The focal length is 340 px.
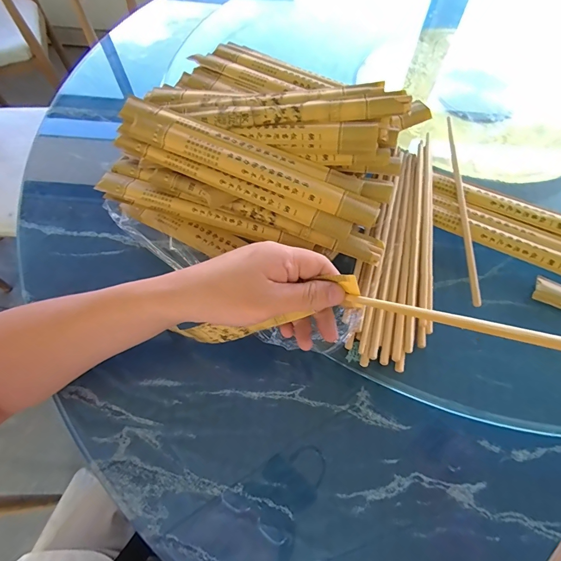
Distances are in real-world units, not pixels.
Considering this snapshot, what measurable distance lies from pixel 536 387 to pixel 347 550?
0.223 metres

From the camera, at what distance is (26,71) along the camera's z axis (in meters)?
1.188

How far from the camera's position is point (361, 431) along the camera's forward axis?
331 millimetres

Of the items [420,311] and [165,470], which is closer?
[420,311]

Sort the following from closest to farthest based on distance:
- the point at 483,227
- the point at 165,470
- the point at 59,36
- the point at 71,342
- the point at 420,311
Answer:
the point at 420,311
the point at 71,342
the point at 165,470
the point at 483,227
the point at 59,36

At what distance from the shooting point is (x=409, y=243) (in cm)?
36.7

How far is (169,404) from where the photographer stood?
34.4 cm

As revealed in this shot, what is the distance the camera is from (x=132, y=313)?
0.274 m

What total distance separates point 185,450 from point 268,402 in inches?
3.49

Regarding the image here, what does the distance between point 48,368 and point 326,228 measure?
28.0cm

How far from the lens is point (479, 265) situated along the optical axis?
415 millimetres

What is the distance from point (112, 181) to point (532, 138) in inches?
22.08

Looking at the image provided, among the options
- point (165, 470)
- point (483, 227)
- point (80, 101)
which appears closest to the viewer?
point (165, 470)

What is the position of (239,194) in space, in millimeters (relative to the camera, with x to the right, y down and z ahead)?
(-41, -88, 351)

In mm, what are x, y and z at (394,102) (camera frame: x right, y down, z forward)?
(114, -179, 345)

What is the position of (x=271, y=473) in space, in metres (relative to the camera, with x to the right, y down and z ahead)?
(-0.009, 0.177, 0.314)

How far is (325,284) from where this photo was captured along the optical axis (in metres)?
0.273

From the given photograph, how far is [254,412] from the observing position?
34.0 cm

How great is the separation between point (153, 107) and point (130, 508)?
390mm

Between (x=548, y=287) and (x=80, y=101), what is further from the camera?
(x=80, y=101)

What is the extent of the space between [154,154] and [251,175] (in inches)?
4.26

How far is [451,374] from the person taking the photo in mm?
327

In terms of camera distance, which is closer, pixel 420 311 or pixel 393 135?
pixel 420 311
